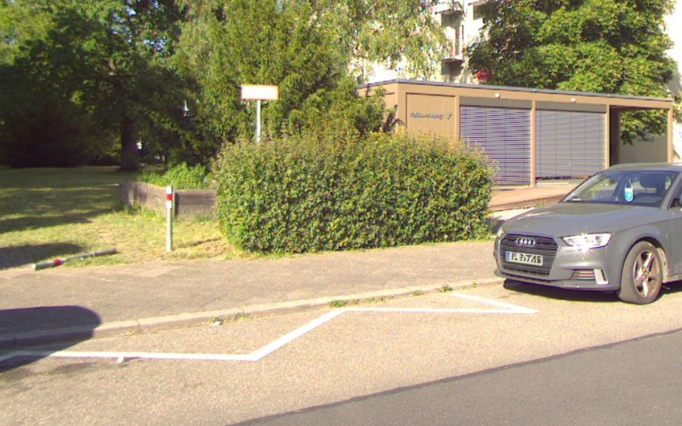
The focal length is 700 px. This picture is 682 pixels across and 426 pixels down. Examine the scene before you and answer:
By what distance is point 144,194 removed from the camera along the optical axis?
14.5m

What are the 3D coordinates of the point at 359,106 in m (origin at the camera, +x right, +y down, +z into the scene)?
(0.46, -2.50, 17.02)

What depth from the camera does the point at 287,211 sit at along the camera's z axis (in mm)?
10387

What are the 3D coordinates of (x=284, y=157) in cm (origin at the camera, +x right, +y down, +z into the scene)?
(-82, -79, 1033)

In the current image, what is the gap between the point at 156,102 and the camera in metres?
16.9

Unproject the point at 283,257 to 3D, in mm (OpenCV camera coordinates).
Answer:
(-766, 559, 9569)

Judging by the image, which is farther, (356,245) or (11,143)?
(11,143)

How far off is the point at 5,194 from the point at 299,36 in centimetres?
758

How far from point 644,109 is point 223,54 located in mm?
19107

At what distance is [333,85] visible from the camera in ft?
55.7

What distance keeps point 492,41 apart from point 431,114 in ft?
44.8

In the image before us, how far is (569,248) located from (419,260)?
261cm

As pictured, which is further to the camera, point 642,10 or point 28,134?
point 28,134

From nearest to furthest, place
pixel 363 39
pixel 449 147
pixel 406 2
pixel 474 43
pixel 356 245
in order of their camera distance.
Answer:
pixel 356 245, pixel 449 147, pixel 363 39, pixel 406 2, pixel 474 43

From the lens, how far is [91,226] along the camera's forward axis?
1207 centimetres

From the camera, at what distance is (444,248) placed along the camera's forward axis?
10.4 metres

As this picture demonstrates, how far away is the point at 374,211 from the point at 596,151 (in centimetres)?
1262

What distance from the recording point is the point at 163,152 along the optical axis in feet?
59.5

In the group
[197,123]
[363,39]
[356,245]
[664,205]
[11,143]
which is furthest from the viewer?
[11,143]

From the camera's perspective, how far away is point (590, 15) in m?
26.1

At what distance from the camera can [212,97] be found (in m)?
16.7

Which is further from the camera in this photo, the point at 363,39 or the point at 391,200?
the point at 363,39

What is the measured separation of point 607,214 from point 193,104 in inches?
486
